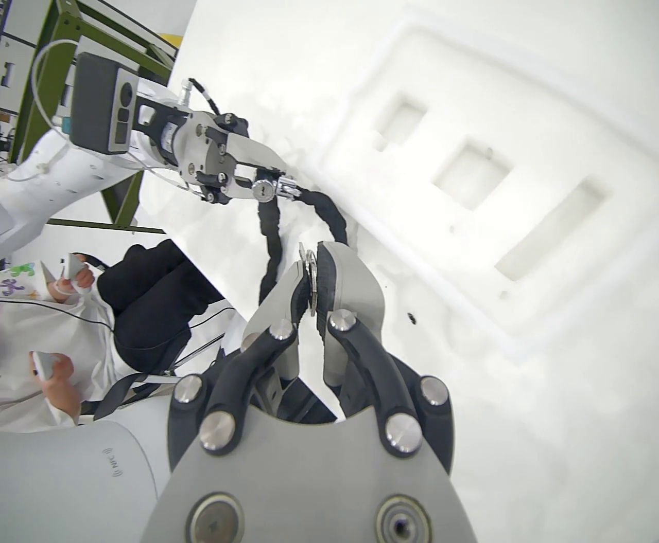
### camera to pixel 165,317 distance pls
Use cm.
Approx. 70.3 cm.

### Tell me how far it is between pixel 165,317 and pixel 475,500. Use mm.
Approx. 777 mm.

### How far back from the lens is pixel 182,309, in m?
Approx. 0.707 m.

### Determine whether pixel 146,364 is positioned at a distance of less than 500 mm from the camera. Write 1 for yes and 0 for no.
0

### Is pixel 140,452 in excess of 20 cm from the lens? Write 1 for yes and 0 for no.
1

